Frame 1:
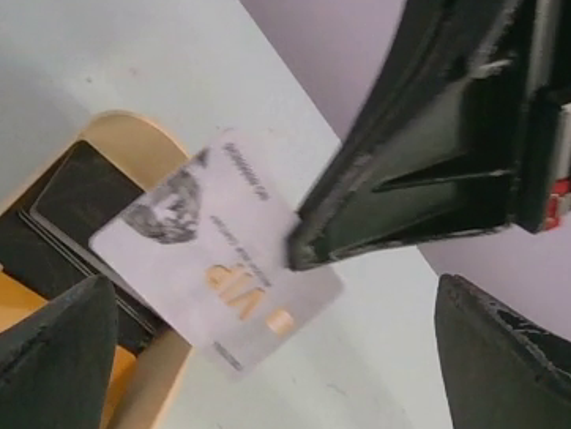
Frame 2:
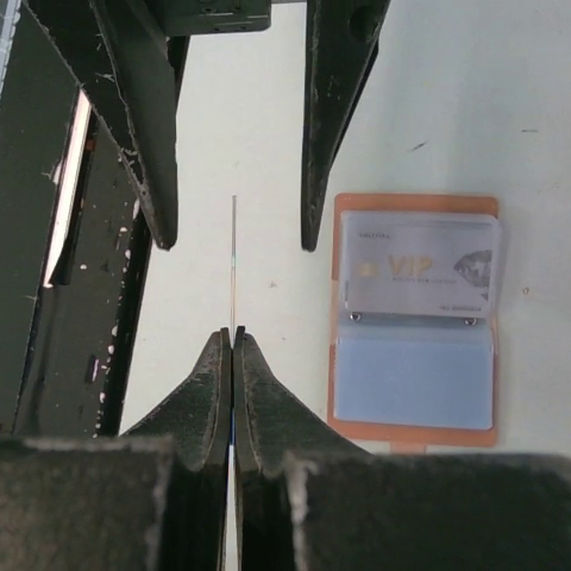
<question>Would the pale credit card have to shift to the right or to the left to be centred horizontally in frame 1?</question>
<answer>right</answer>
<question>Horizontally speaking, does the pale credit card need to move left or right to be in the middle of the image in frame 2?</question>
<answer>left</answer>
